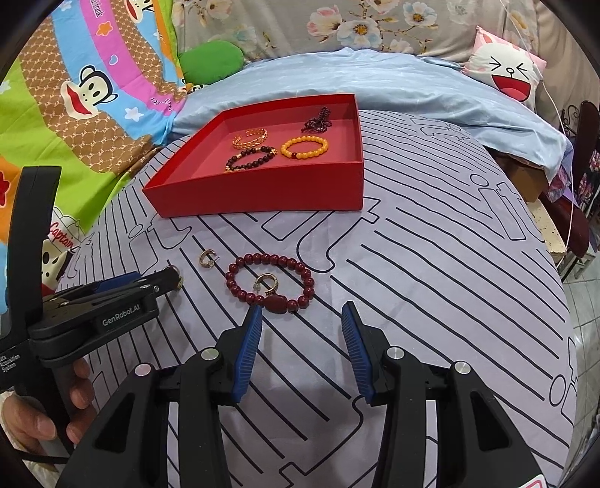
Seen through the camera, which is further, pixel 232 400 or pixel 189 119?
pixel 189 119

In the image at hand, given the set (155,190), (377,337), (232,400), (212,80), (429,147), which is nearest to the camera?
(232,400)

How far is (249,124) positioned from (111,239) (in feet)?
1.007

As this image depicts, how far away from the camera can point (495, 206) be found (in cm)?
18.0

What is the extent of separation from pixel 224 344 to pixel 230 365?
14mm

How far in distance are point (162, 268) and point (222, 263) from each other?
0.239 ft

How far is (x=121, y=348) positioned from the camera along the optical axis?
15.5 centimetres

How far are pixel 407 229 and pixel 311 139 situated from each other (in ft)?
0.657

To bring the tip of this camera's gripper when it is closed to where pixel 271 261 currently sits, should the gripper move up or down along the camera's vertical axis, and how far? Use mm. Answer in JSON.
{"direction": "up", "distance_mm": 30}

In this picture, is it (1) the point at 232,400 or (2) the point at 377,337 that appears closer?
(1) the point at 232,400

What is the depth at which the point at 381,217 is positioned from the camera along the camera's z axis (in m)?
0.196

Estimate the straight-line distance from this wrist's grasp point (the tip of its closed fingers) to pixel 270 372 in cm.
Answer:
4.6

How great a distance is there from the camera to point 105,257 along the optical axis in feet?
0.779

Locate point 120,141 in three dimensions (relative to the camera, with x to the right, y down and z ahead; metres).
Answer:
(-0.467, -0.287, 0.412)

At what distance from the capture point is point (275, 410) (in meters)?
0.118

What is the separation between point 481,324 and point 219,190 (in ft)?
0.807

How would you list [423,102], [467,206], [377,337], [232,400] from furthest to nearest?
1. [423,102]
2. [467,206]
3. [377,337]
4. [232,400]

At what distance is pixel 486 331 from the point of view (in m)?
0.117

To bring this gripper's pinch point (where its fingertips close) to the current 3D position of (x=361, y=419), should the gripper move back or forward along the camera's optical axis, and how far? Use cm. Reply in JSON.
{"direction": "back", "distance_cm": 2.3}

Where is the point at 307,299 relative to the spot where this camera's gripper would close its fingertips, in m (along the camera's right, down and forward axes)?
(0.003, -0.004, 0.028)

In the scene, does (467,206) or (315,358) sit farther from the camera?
(467,206)

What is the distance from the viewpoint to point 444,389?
6.1 cm

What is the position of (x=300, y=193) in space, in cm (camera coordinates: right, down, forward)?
(-0.1, -5.1, 19.7)

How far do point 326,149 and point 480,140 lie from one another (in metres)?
0.404

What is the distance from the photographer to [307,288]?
163 mm

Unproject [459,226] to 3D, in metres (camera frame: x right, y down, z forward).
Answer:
(0.143, -0.024, 0.174)

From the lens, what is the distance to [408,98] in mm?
382
